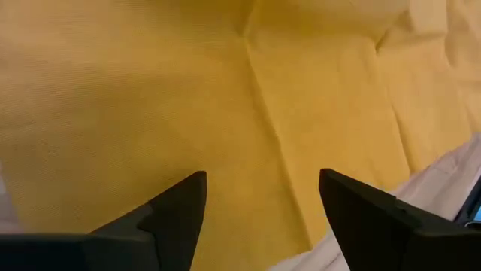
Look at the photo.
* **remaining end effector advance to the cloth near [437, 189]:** 8.7 centimetres
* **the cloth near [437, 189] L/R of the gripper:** right
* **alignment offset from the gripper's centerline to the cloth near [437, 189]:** right: 16.0 centimetres, down: 5.9 centimetres
